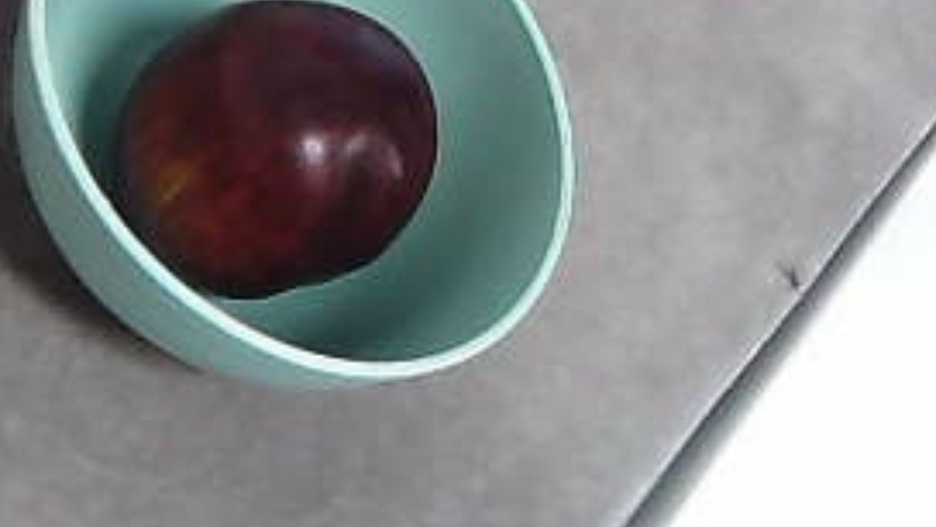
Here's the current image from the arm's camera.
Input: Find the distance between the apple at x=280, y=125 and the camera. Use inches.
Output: 11.6
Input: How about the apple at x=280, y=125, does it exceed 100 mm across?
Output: no
